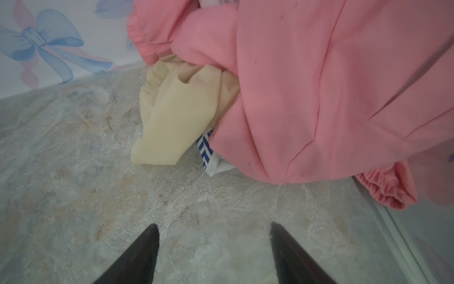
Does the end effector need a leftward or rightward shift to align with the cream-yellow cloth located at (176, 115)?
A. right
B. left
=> B
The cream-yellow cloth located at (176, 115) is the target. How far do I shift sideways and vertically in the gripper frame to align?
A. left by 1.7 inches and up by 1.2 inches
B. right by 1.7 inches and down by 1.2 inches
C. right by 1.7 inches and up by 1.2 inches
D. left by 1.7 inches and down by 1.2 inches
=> A
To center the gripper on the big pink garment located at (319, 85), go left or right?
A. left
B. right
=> B
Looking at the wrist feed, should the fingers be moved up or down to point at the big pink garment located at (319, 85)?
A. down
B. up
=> B
